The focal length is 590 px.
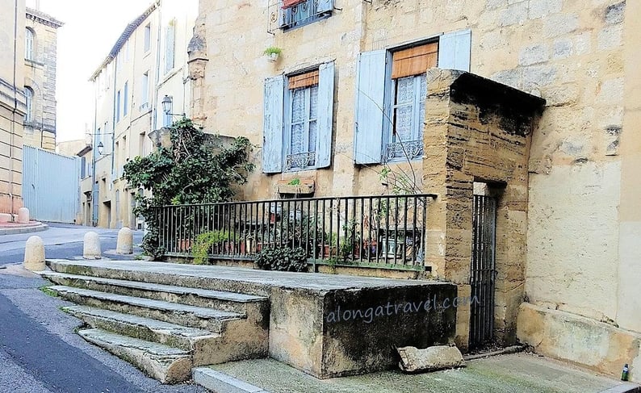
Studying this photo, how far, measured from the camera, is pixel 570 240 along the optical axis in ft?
21.7

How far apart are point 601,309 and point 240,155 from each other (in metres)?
6.81

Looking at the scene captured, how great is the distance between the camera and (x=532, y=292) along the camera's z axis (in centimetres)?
695

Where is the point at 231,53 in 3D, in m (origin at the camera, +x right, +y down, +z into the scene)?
(-1.75, -2.81, 11.58)

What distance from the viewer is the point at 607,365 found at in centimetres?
601

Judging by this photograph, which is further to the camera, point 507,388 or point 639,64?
point 639,64

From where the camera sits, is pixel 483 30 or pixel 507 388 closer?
pixel 507 388

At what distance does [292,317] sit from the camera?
519cm

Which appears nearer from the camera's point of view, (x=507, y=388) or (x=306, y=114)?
(x=507, y=388)

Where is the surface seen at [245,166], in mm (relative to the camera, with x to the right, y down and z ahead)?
(-1390, -556, 10961)

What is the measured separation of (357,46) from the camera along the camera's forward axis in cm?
937

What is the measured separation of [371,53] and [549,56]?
9.38 ft

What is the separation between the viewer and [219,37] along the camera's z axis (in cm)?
1182

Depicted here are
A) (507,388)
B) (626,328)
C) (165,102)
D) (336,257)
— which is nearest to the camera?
(507,388)

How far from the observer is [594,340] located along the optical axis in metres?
6.20

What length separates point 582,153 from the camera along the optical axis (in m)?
6.62

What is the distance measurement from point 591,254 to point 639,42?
91.0 inches

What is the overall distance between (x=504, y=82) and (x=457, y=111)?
1.81 metres

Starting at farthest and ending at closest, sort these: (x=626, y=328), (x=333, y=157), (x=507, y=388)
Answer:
(x=333, y=157) > (x=626, y=328) > (x=507, y=388)

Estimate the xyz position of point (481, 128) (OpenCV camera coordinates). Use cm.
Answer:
(176, -74, 642)

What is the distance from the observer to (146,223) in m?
10.7

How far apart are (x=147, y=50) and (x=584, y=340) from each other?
21996 millimetres

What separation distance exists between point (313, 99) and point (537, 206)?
14.9 feet
